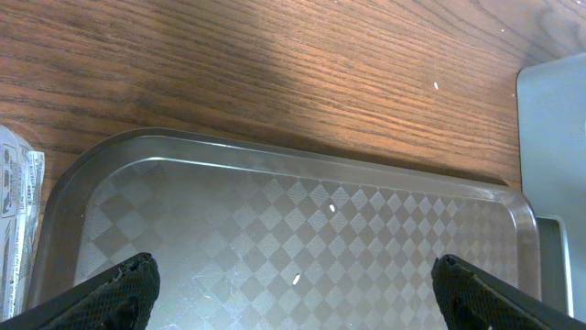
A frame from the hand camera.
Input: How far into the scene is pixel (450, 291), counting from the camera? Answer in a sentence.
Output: The camera sees pixel (450, 291) at a depth of 8.8 centimetres.
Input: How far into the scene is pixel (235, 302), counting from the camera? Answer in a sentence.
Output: The camera sees pixel (235, 302) at a depth of 18.2 centimetres.
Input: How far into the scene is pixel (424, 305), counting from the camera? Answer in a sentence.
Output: The camera sees pixel (424, 305) at a depth of 24.9 centimetres.
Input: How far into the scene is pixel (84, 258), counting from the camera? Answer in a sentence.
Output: The camera sees pixel (84, 258) at a depth of 15.2 centimetres.
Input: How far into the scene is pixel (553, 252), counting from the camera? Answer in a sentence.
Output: The camera sees pixel (553, 252) at a depth of 30.8 centimetres.
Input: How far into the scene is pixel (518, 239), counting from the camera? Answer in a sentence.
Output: The camera sees pixel (518, 239) at a depth of 31.1 centimetres.
